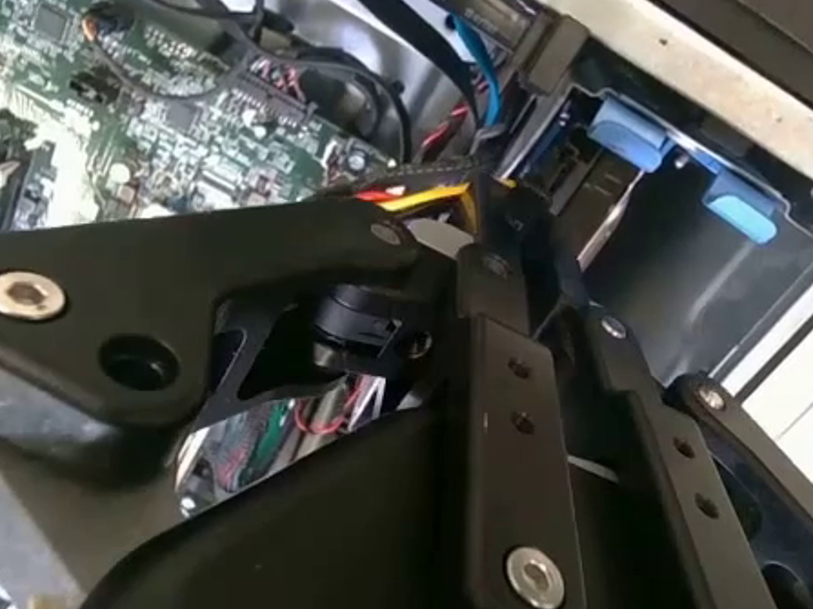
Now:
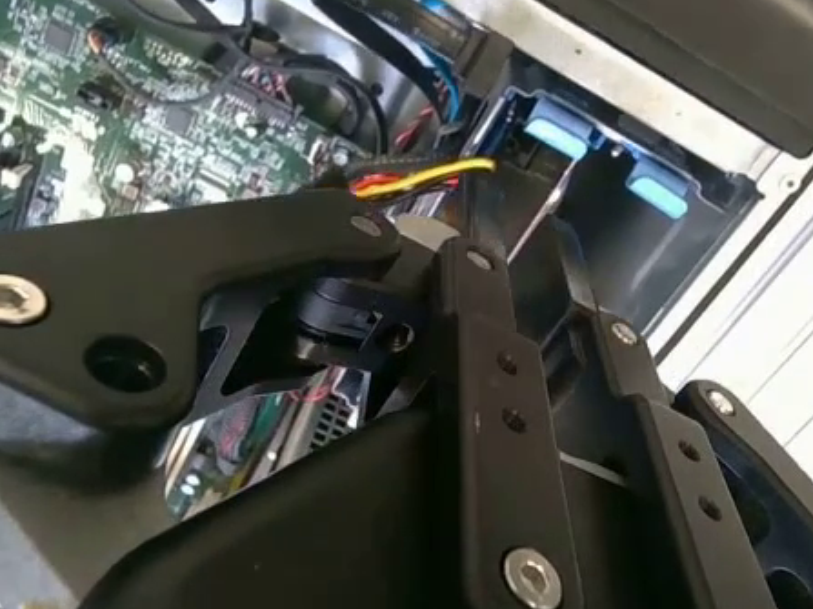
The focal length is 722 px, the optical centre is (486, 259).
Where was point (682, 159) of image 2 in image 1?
[771, 173]
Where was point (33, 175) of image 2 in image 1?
[21, 173]
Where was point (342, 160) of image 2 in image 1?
[359, 164]
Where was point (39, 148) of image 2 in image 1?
[27, 144]
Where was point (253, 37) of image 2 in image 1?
[264, 26]
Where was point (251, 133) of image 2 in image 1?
[260, 133]
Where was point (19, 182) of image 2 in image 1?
[4, 181]
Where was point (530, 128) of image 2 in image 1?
[594, 133]
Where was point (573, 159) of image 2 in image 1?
[641, 170]
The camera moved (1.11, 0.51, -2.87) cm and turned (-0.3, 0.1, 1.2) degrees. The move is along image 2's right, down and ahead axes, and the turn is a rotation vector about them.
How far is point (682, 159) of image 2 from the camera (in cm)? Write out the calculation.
Match in image 1: (771, 173)
Lens distortion: small
Corrected for the turn = (771, 173) rotated by (0.3, -0.1, -1.2) degrees = (768, 163)
Parallax in x = 768 - 682 = 86 px
Pixels from centre = 768 - 486 = 282 px
Depth = (focal length * move right - pixels from centre * move ahead) / parallax = (722 * 1.11 - 282 * (-2.87)) / 86 = (801.42 - (-809.34)) / 86 = 1610.76 / 86 = 18.7 cm
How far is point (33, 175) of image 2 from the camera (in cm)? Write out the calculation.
Match in image 1: (21, 173)
Lens distortion: small
Corrected for the turn = (21, 173) rotated by (0.3, -0.1, -1.2) degrees = (17, 179)
Parallax in x = 17 - 33 = -16 px
Pixels from centre = 17 - 486 = -469 px
Depth = (focal length * move right - pixels from centre * move ahead) / parallax = (722 * 1.11 - (-469) * (-2.87)) / (-16) = (801.42 - 1346.03) / (-16) = -544.61 / (-16) = 34.0 cm
